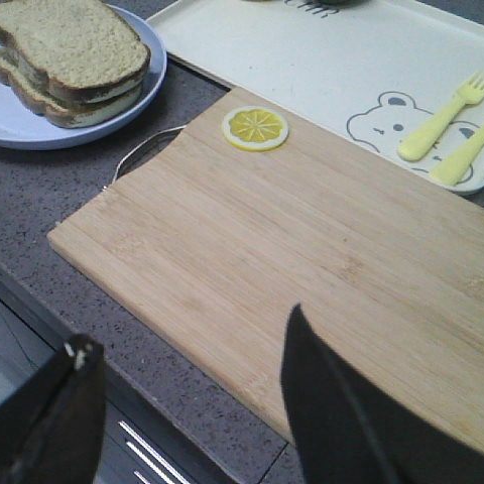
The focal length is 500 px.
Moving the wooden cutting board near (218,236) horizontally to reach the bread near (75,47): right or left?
Left.
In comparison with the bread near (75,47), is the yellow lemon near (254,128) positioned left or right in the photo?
Right.
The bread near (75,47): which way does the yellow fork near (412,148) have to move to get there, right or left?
Left.
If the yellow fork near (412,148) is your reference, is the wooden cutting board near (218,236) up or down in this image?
Down.
